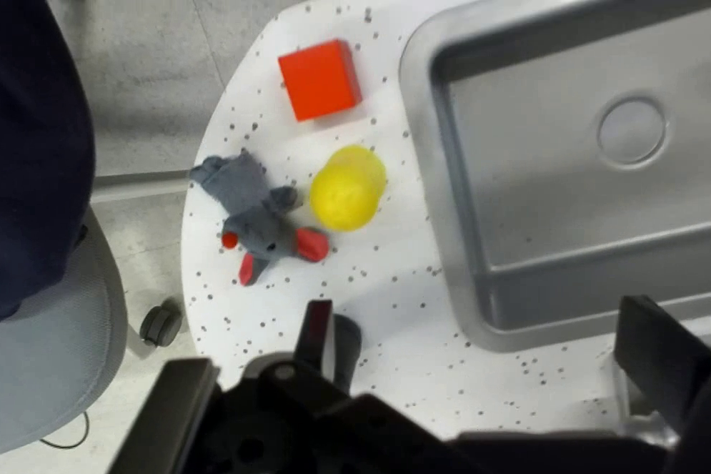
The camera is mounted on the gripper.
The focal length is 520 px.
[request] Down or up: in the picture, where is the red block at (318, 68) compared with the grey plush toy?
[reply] up
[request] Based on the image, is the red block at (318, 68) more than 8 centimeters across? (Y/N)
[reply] N.
